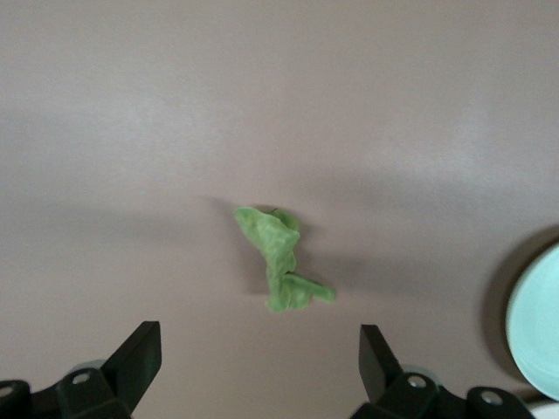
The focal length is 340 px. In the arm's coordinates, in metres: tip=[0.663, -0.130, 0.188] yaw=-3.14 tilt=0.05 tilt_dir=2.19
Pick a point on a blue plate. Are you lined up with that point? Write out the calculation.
Blue plate: pixel (533, 310)
Going straight down, the gripper lands at: (266, 257)
Offset right in the picture ≈ 0.288 m
Offset up in the picture ≈ -0.074 m
Picture right, in the arm's axes = (cos(yaw), sin(yaw)) = (cos(-3.14), sin(-3.14)) = (-1.000, -0.002)
Picture up, in the arm's axes = (-sin(yaw), cos(yaw)) = (0.002, -1.000)
Move = offset right × picture right + offset up × picture up = 0.288 × (-1.000, -0.002) + (-0.074) × (0.002, -1.000) = (-0.288, 0.073) m
Target = tip + move = (0.663, -0.130) + (-0.288, 0.073) = (0.375, -0.057) m
Distance to move = √((-0.288)² + 0.073²) = 0.297 m
Lined up (within 0.02 m)? 0.297 ≥ 0.02, so no
